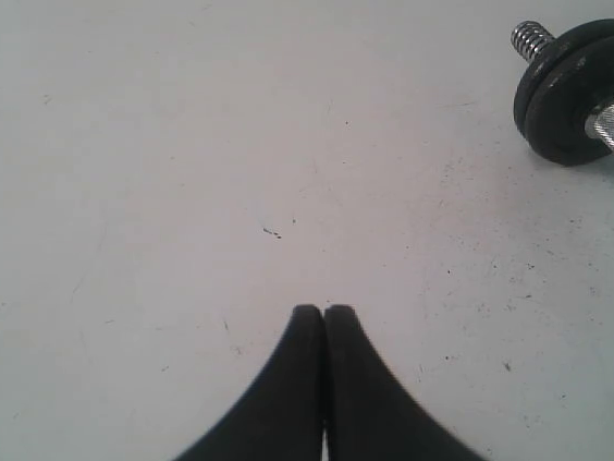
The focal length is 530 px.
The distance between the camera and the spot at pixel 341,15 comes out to 54 cm.
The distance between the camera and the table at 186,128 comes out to 40 cm.
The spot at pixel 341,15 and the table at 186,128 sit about 23 cm from each other.
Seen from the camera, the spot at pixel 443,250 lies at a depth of 31 cm.
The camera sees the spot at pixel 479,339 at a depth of 26 cm.
